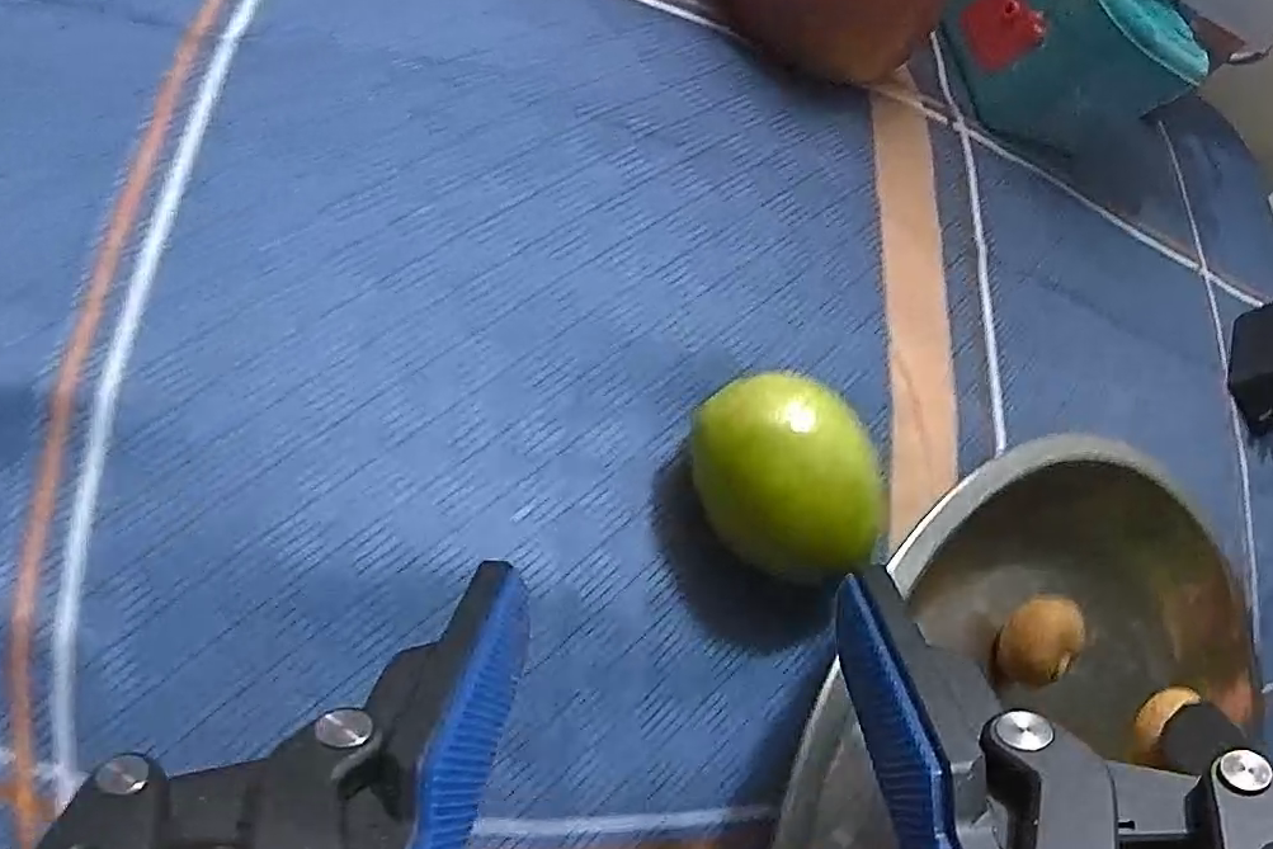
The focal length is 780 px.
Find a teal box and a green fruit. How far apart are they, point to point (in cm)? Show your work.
Teal box: pixel (1068, 39), depth ≈ 24.1 cm
Green fruit: pixel (787, 476), depth ≈ 15.8 cm
Difference across the image ≈ 18.8 cm
Depth difference = 24.1 - 15.8 = 8.3 cm
Distance = sqrt(difference across the image^2 + depth difference^2) = sqrt(18.8^2 + 8.3^2) = 20.6 cm
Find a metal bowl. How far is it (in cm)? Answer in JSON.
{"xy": [1042, 484], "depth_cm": 19.8}
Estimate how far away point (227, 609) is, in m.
0.128
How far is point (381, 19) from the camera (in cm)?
17.9
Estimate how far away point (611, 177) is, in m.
0.195
